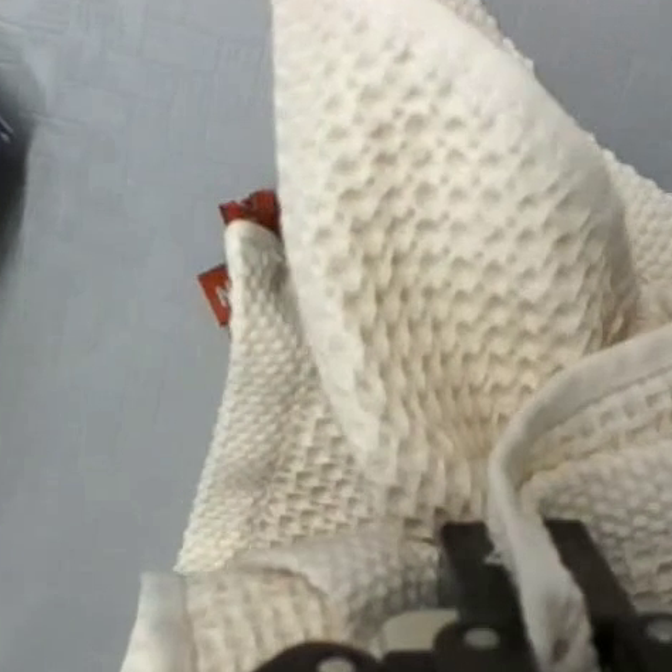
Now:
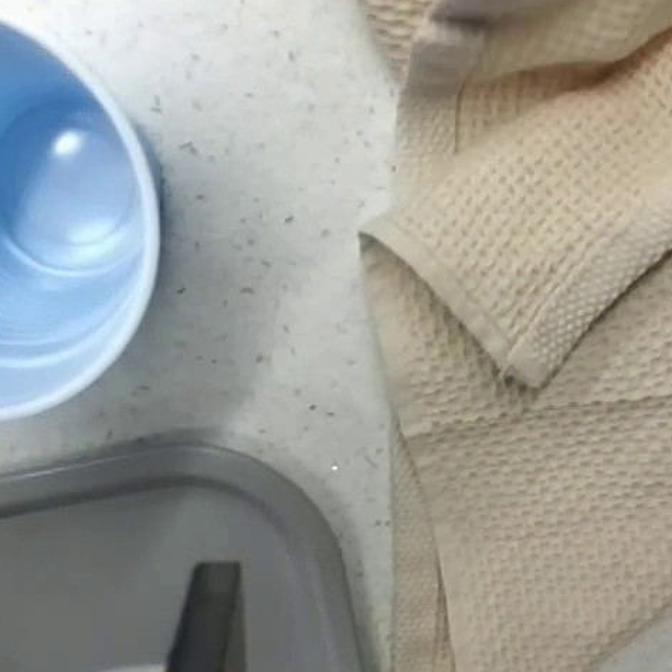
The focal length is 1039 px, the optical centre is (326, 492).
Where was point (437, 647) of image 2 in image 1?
out of view
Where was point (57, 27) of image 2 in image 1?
out of view
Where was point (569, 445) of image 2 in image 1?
out of view
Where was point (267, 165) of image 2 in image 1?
out of view
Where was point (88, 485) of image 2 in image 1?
out of view
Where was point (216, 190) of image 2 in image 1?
out of view
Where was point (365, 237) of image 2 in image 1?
out of view
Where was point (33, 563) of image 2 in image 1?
out of view
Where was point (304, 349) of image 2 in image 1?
out of view
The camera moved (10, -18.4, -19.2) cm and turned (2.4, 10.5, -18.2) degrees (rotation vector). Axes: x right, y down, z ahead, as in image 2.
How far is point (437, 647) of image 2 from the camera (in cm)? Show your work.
Same point in image 1: out of view, so can't triangulate
Depth by eye ≈ 39.2 cm
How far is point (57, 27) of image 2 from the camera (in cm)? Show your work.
Same point in image 1: out of view, so can't triangulate
Depth by eye ≈ 31.9 cm
